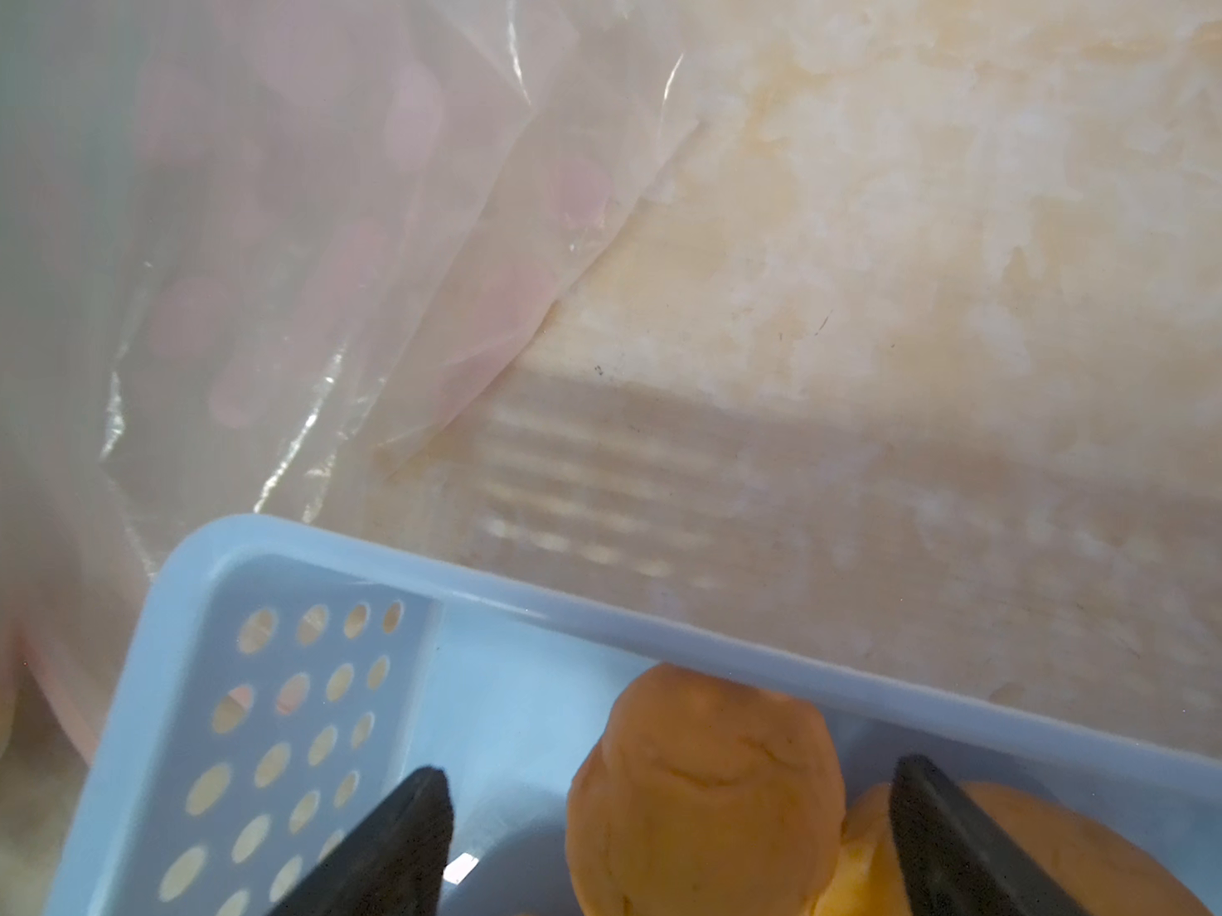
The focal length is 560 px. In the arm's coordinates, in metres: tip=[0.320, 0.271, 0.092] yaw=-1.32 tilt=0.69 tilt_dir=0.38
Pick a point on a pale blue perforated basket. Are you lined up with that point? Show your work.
Pale blue perforated basket: at (395, 661)
Spot straight below the gripper: (679, 784)
Gap right in the picture ≈ -0.088 m
Gap up in the picture ≈ 0.015 m
Picture right, in the arm's axes = (cos(yaw), sin(yaw)) = (cos(-1.32), sin(-1.32)) = (0.248, -0.969)
Picture up, in the arm's axes = (-sin(yaw), cos(yaw)) = (0.969, 0.248)
Move = gap right × picture right + gap up × picture up = -0.088 × (0.248, -0.969) + 0.015 × (0.969, 0.248) = (-0.007, 0.089) m
New position = tip + move = (0.320, 0.271) + (-0.007, 0.089) = (0.313, 0.360) m
Distance to move = √((-0.007)² + 0.089²) = 0.089 m
Lined up (within 0.02 m)? 0.089 ≥ 0.02, so no
